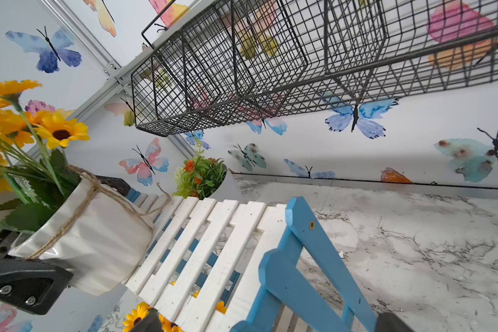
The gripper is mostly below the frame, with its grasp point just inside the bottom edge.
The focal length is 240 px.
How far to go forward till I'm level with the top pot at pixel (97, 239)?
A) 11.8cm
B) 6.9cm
A
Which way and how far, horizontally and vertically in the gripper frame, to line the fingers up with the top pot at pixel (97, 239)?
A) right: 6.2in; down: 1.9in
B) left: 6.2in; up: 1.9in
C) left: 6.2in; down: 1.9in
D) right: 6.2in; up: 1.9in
C
